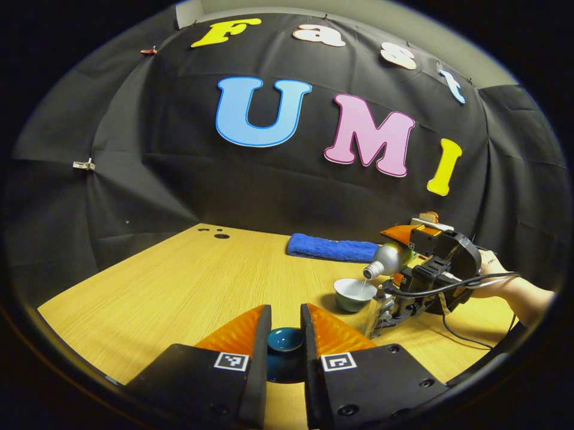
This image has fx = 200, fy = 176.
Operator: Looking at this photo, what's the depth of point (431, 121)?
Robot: 23.5 inches
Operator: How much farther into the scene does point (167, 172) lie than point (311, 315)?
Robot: 18.7 inches
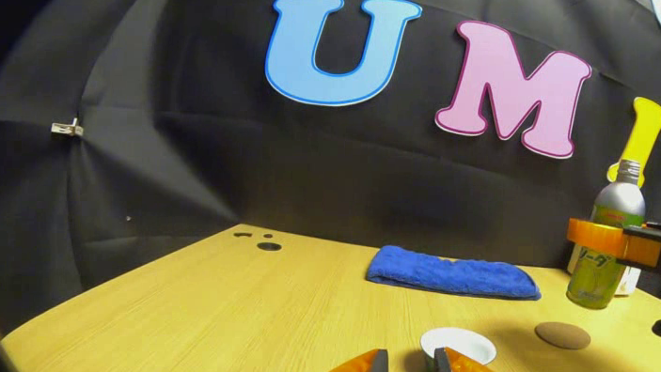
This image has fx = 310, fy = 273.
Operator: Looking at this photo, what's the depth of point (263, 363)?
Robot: 9.7 inches
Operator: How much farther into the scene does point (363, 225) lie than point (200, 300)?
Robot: 13.3 inches
